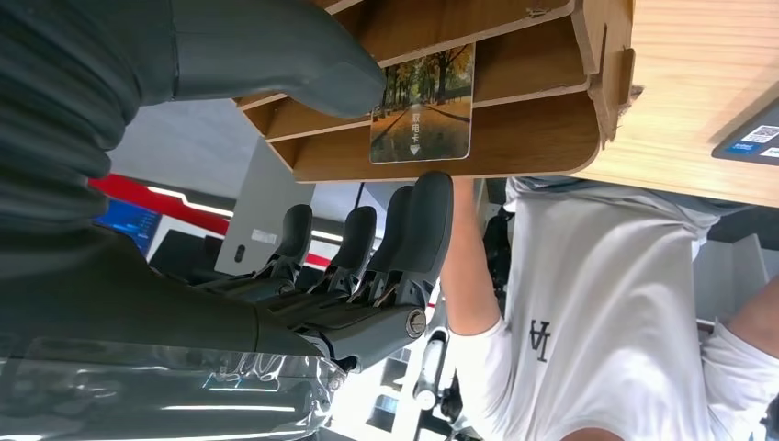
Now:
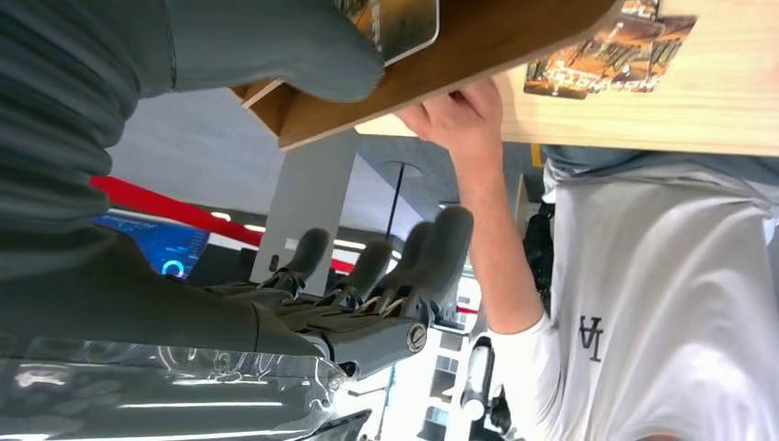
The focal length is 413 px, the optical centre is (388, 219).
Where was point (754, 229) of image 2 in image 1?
[684, 249]
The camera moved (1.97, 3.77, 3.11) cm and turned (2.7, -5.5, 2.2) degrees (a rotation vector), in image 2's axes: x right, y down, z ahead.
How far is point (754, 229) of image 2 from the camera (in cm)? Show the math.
Same point in image 1: (684, 249)
Lens distortion: small
Without the rotation = (684, 249) rotated by (-2.7, 5.5, -2.2) degrees = (752, 259)
Disparity in y = 259 - 229 = 30 px
Pixels from centre = 259 - 219 = 40 px
Depth = (focal length * move down - pixels from centre * move ahead) / disparity = (413 * 3.77 - 40 * 3.11) / 30 = (1557.01 - 124.4) / 30 = 1432.61 / 30 = 47.8 cm
